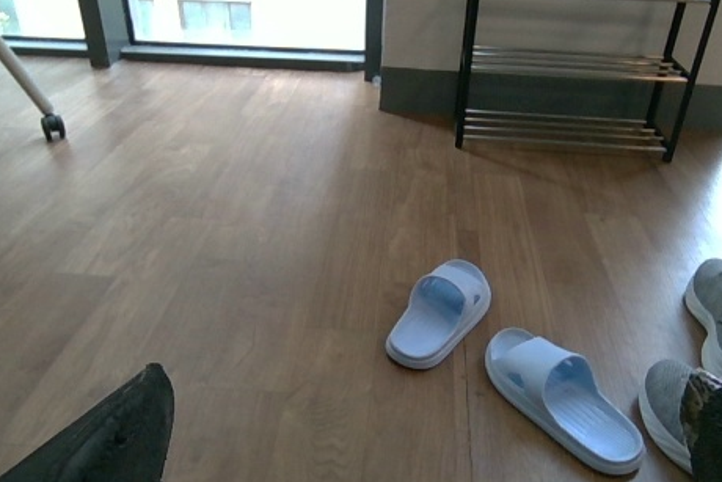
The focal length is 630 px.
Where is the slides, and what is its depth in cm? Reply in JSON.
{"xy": [438, 313], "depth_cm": 85.4}
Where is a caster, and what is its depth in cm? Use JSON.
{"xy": [54, 126], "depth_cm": 149.6}
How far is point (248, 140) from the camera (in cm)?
145.8
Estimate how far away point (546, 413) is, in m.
0.701
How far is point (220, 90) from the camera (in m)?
1.771
